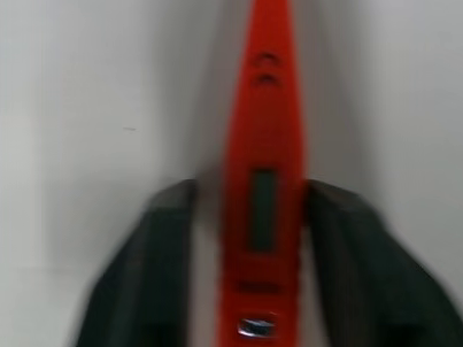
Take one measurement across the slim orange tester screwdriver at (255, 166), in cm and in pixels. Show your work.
Actual size ≈ 1.7 cm
Edges: (224, 165), (302, 169)
Size in pixels = √((302 - 224)² + (169 - 165)²) = 78 px
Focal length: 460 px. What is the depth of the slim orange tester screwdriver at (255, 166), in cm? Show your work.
Distance = focal length × actual size / size in pixels = 460 × 1.7 / 78 = 10.0 cm
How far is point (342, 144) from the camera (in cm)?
9.5
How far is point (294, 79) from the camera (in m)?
0.101
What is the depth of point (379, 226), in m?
0.086
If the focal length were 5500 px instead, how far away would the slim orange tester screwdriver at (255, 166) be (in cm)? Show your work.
Distance = focal length × actual size / size in pixels = 5500 × 1.7 / 78 = 119.9 cm
